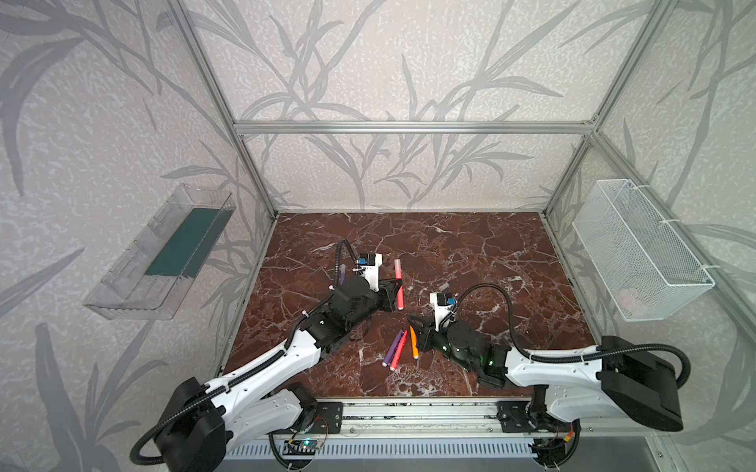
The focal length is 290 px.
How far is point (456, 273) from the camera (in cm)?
104.5
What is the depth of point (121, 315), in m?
0.558
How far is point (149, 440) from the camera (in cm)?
38.4
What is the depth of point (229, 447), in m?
0.466
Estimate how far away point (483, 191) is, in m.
1.216
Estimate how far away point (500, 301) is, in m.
0.976
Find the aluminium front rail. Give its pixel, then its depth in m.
(362, 418), 0.765 m
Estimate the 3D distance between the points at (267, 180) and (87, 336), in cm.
73.7
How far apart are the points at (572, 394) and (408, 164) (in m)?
0.854
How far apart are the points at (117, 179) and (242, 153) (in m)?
0.464
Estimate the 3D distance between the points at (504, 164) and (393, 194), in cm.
45.6
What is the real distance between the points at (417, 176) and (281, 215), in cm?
60.0
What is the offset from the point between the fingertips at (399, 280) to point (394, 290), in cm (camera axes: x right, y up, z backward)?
-1.2, -2.1, 2.8
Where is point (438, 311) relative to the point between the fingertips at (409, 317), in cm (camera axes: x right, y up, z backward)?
6.8, 3.6, 7.8
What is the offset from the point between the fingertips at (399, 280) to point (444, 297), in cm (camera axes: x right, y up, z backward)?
10.7, -2.9, 8.2
